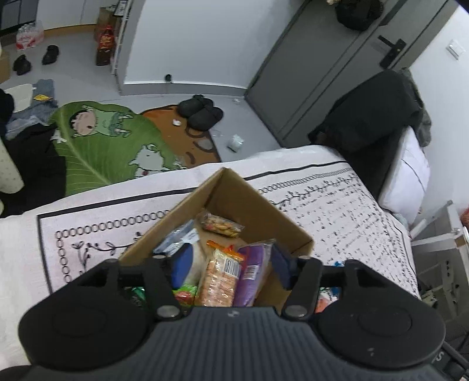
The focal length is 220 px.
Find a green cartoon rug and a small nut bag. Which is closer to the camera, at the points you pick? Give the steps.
Green cartoon rug: pixel (102, 147), depth ≈ 80.6 cm
Small nut bag: pixel (219, 224), depth ≈ 30.6 cm
Comparison: 30.6 < 80.6
Closer to the camera: small nut bag
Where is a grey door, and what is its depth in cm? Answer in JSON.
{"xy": [322, 67], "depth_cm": 104.0}
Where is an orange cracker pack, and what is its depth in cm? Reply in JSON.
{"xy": [219, 278], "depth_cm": 22.2}
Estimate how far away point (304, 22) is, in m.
1.010
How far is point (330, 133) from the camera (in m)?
0.602
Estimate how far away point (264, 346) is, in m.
0.046
